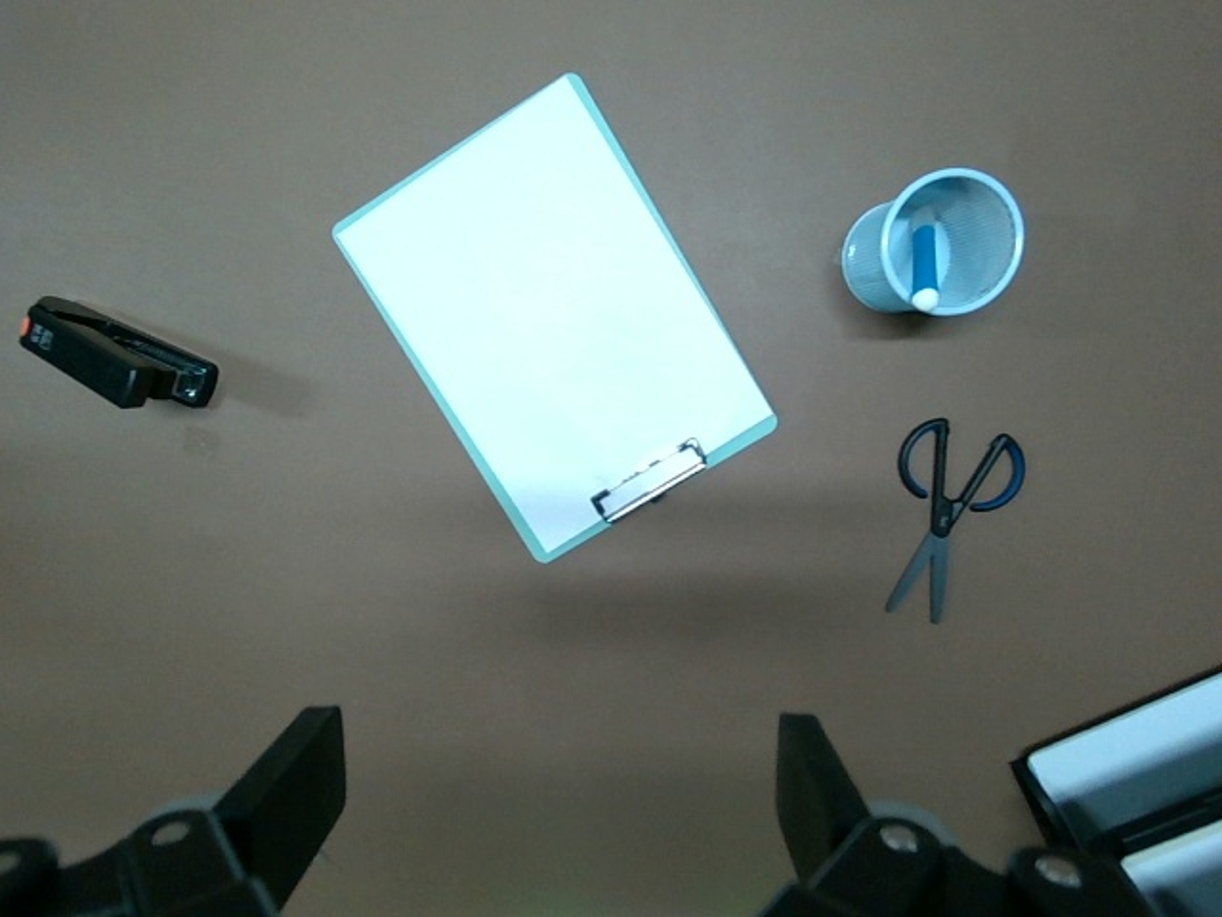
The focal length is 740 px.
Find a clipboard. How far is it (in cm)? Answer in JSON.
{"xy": [524, 268], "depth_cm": 56.4}
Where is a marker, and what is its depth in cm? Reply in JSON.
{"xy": [923, 224], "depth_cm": 52.3}
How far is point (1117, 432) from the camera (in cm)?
56.7
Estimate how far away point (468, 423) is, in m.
0.58
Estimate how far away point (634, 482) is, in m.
0.58
